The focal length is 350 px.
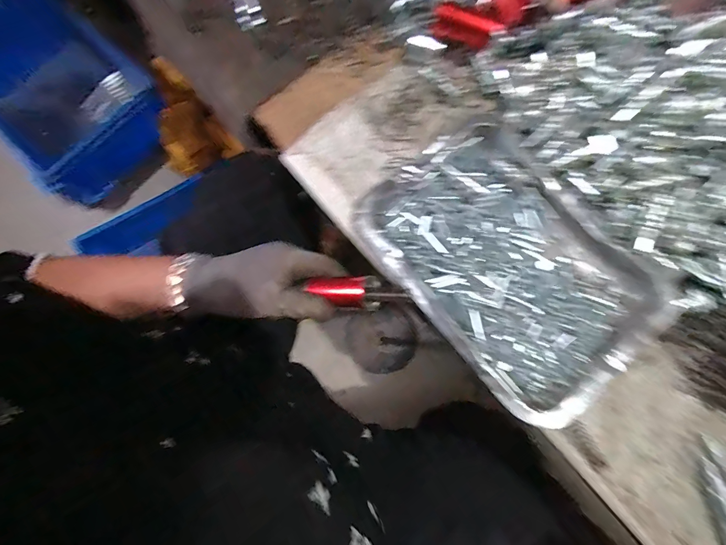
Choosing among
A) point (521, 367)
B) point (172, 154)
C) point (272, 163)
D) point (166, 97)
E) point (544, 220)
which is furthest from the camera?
point (172, 154)

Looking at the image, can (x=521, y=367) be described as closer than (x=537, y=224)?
Yes

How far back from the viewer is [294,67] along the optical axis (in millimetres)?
390

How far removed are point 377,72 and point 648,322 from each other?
1.192 feet

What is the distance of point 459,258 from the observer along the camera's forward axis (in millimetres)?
324

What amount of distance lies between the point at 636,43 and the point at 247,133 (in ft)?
1.290

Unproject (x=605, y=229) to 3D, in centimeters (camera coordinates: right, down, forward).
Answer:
(22.1, -3.9, 31.8)

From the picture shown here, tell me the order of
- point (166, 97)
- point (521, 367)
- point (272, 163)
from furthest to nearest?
point (166, 97), point (272, 163), point (521, 367)

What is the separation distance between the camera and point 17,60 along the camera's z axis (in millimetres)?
836

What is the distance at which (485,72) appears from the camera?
377 mm

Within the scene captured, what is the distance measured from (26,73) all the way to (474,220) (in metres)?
1.194

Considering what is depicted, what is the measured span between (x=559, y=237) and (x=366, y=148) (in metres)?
0.214

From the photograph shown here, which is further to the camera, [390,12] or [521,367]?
[390,12]

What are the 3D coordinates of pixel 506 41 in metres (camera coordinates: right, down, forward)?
(0.149, -0.241, 0.364)

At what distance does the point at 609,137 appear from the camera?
12.31 inches

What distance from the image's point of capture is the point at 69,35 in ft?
2.671

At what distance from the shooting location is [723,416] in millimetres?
314

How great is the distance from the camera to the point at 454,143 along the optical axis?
1.134 ft

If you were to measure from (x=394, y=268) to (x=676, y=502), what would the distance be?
0.308m

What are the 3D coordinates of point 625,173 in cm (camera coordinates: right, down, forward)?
(24.2, -9.1, 32.1)

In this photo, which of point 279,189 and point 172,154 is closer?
point 279,189

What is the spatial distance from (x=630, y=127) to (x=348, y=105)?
26.3cm

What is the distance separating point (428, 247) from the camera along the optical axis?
325 mm
